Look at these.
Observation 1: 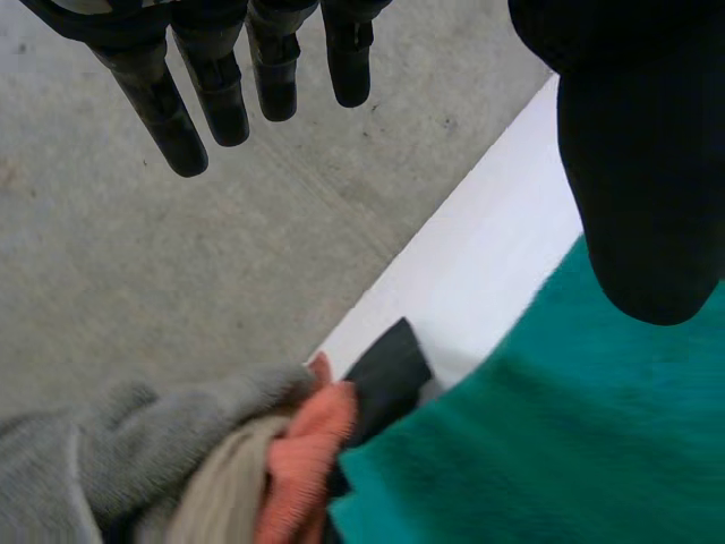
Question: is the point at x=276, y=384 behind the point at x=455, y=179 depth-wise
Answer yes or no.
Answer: No.

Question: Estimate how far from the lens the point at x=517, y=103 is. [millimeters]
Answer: 707 millimetres.

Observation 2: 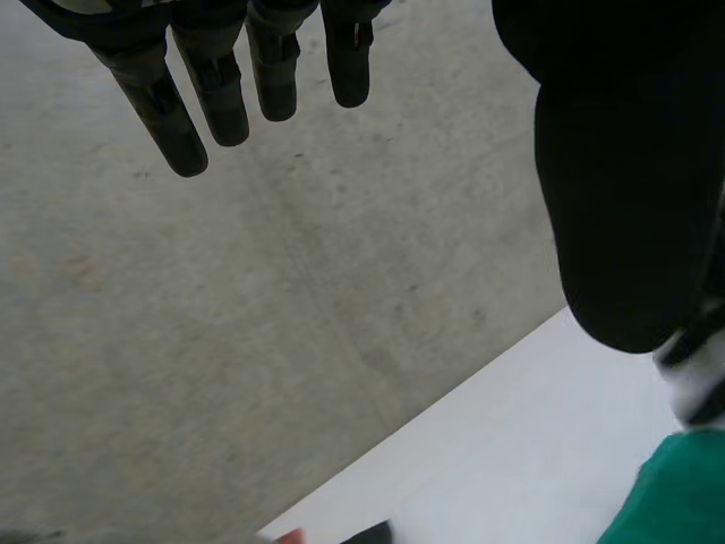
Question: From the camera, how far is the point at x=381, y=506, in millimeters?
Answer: 479 millimetres.

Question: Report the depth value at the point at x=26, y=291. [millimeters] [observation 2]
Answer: 535 millimetres.

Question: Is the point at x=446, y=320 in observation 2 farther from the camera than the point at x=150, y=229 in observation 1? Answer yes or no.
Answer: Yes.

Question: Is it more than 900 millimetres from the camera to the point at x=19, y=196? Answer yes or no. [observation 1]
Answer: No.

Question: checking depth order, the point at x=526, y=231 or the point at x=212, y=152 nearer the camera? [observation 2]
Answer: The point at x=212, y=152.

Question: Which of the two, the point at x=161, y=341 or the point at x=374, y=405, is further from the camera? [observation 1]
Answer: The point at x=161, y=341.

